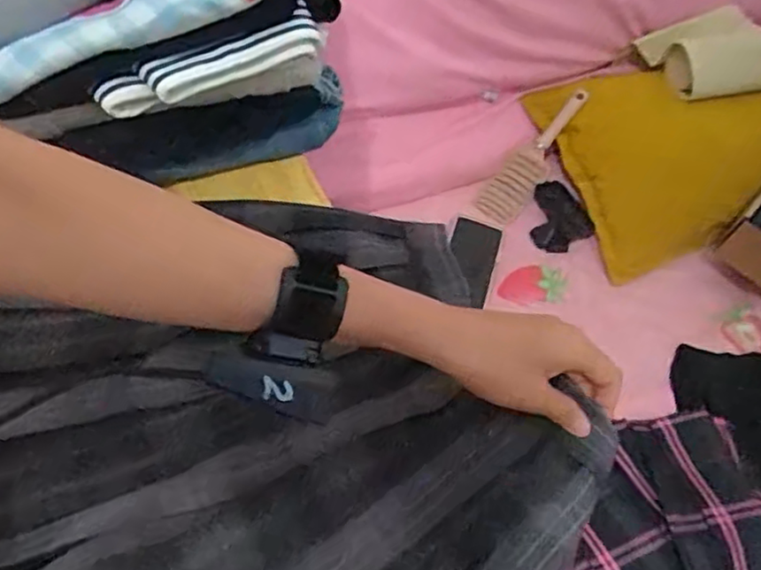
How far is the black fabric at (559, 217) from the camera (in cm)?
98.6
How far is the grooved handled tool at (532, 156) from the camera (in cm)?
100.4
